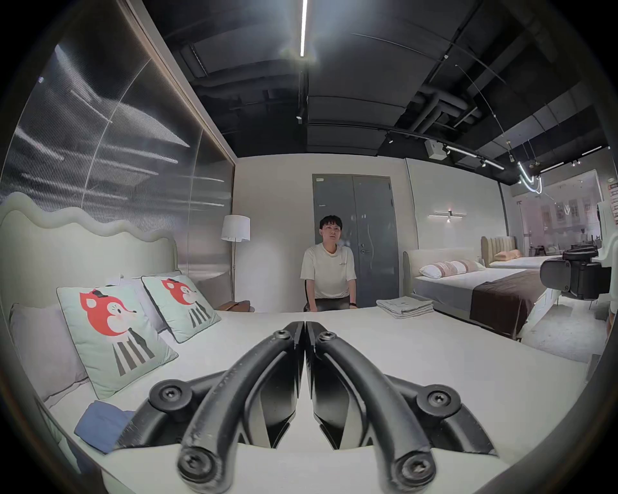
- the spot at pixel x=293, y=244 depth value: 282.5 cm
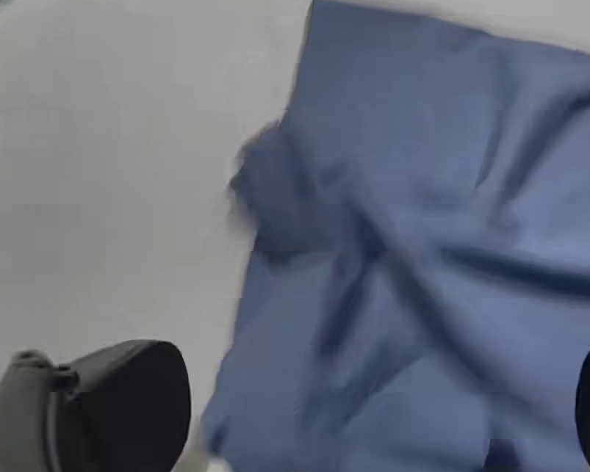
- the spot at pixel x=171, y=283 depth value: 19.1 cm
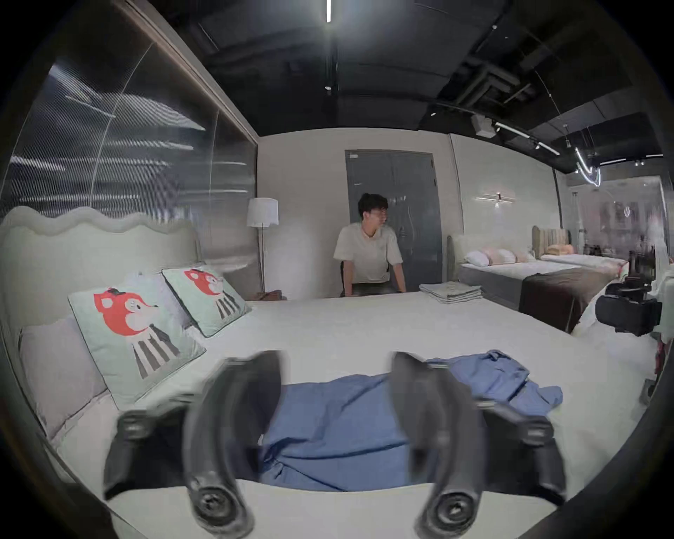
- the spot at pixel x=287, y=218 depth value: 273.4 cm
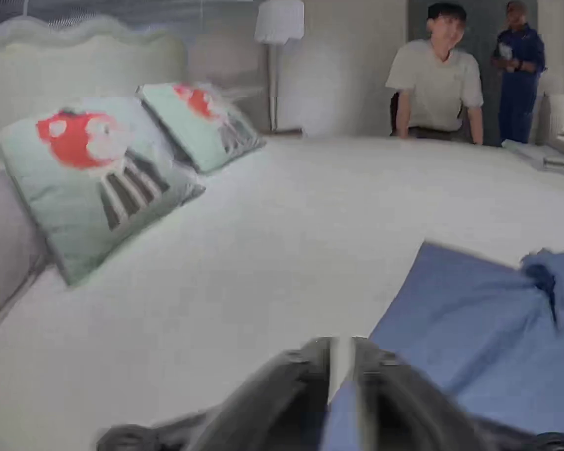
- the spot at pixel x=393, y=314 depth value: 29.7 cm
